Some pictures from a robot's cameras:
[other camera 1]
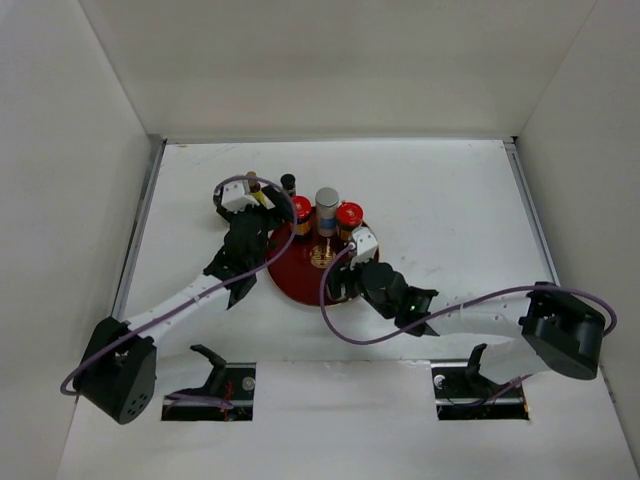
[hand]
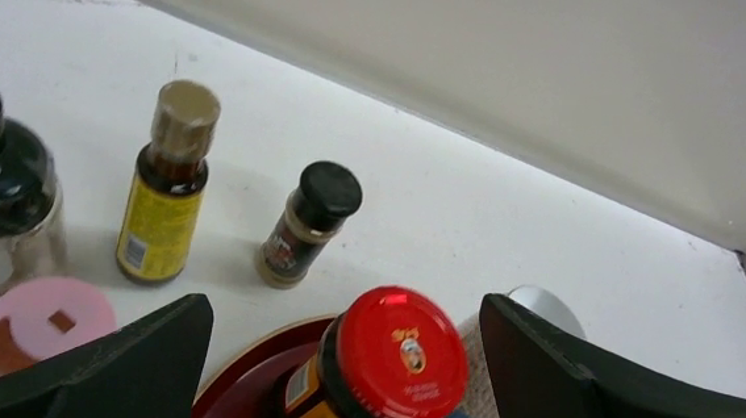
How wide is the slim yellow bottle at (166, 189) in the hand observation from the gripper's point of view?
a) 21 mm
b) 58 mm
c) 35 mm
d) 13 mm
c)
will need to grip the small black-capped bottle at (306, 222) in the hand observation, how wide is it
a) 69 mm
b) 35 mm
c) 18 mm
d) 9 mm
b)
